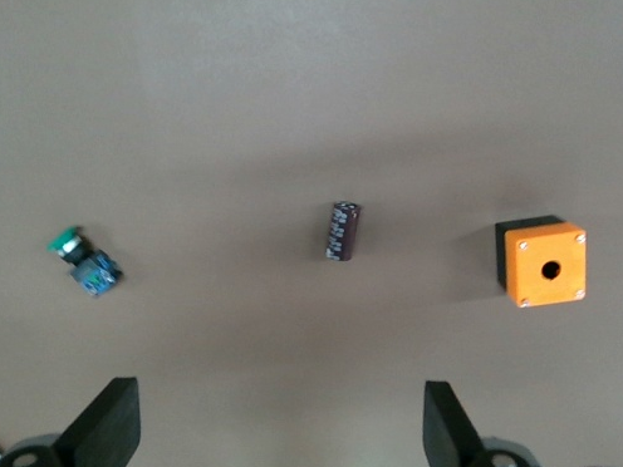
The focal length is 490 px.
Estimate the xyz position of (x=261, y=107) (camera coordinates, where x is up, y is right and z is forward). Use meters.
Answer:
(0.135, -0.053, 0.514)

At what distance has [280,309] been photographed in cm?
58.9

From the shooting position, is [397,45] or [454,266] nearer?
[397,45]

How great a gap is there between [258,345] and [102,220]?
0.236 m

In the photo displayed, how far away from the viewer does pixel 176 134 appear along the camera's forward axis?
52.2 centimetres

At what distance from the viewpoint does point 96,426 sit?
12.4 cm

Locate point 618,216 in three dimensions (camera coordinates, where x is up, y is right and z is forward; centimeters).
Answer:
(2.0, 35.6, 55.3)

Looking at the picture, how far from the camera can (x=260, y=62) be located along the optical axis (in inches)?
19.65

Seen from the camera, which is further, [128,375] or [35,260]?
[128,375]

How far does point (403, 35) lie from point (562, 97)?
18.5 cm

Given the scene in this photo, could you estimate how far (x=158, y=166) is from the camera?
0.533m

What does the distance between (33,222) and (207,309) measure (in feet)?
0.725

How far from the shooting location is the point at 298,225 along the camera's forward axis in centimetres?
55.5

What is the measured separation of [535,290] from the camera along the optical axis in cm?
51.2

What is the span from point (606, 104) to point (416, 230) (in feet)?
0.803

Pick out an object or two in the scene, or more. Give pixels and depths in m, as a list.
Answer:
- small dark cylinder [342, 229]: 0.530 m
- green button [84, 261]: 0.541 m
- orange box [544, 261]: 0.502 m

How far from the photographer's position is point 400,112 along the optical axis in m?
0.516

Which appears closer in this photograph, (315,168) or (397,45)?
(397,45)
